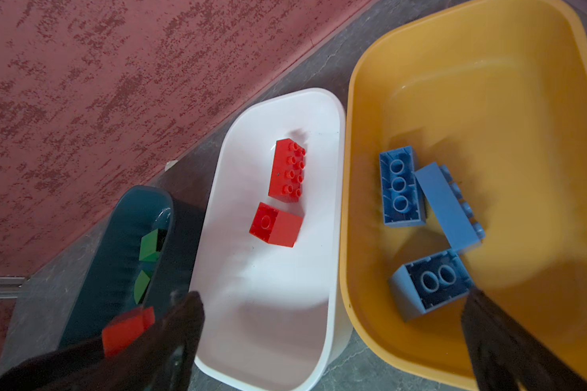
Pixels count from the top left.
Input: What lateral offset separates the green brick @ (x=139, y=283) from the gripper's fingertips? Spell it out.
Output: Left by twenty-five centimetres
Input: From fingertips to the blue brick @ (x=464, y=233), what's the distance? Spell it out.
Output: Fourteen centimetres
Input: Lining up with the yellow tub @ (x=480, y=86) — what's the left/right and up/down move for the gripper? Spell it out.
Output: Right by fourteen centimetres; up by three centimetres
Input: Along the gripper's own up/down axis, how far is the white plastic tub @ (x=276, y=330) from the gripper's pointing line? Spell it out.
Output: Down by eighteen centimetres
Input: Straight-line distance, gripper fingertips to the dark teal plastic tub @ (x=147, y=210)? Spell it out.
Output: Forty-four centimetres
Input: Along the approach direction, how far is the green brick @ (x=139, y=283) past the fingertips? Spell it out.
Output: Nineteen centimetres
